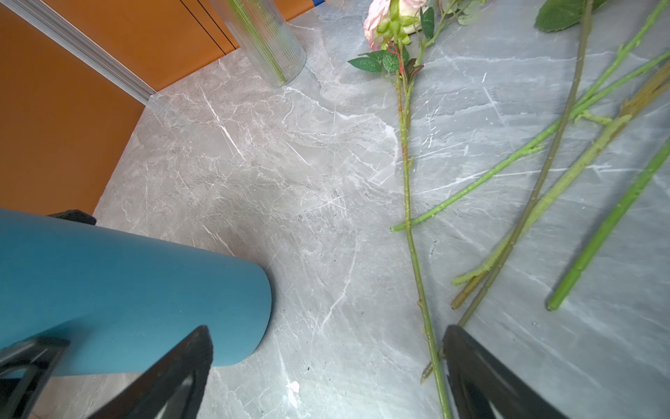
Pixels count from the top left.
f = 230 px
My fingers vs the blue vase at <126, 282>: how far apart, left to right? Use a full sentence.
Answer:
The lateral move that lines the hand up with the blue vase at <126, 282> is 124 mm to the left.
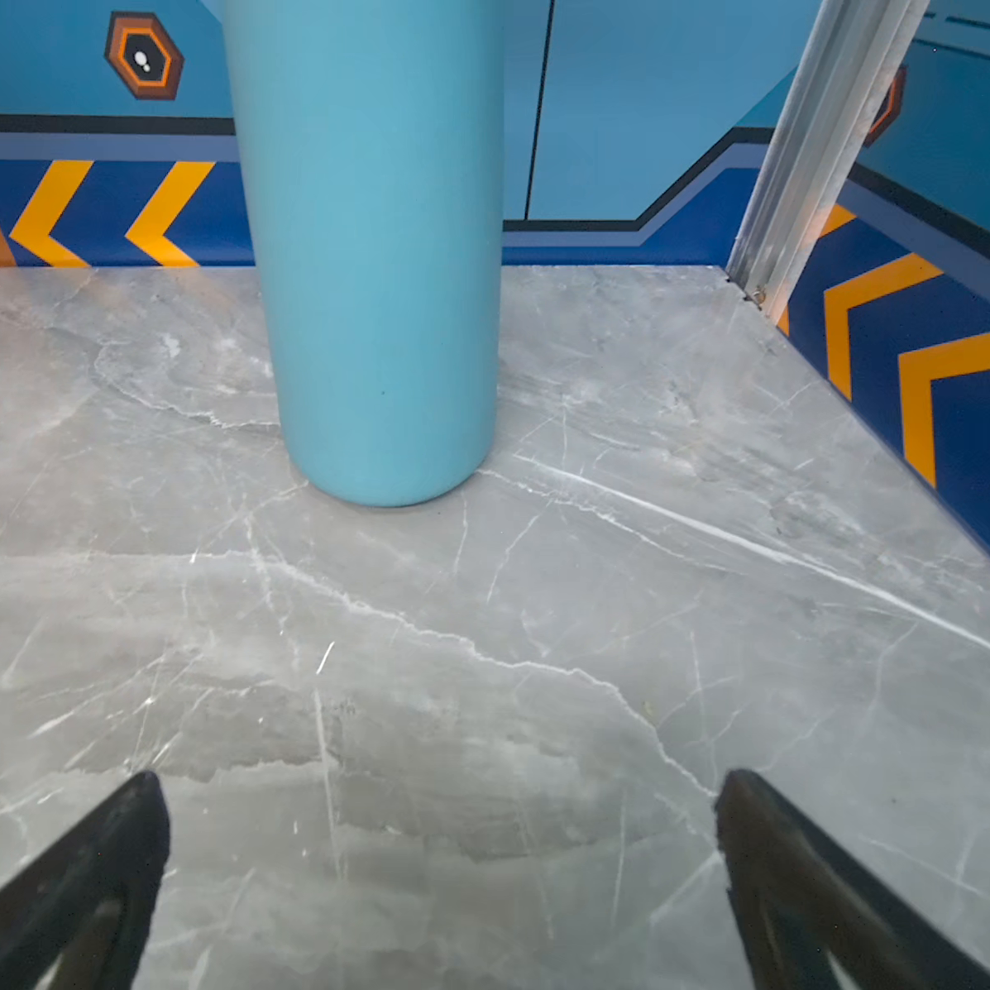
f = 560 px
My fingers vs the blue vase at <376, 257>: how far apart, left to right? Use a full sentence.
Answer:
The lateral move that lines the hand up with the blue vase at <376, 257> is 18 mm to the left.
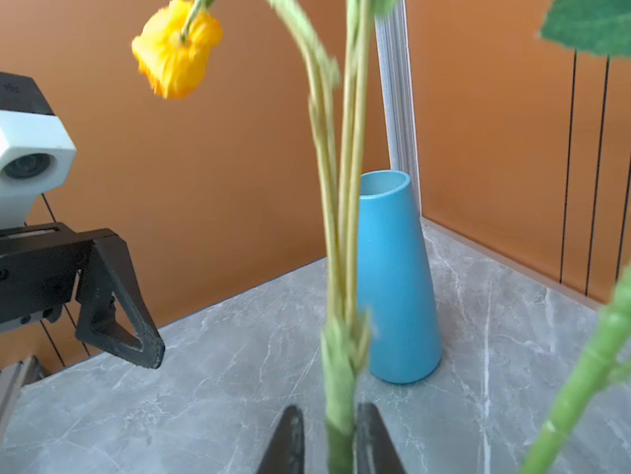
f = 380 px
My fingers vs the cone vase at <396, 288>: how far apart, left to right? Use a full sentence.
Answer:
The lateral move that lines the hand up with the cone vase at <396, 288> is 73 mm to the right.
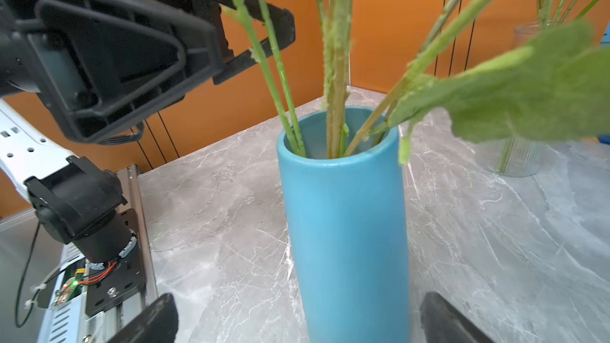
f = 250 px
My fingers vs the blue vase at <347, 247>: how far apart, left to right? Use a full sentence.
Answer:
The lateral move that lines the hand up with the blue vase at <347, 247> is 29 mm to the right.
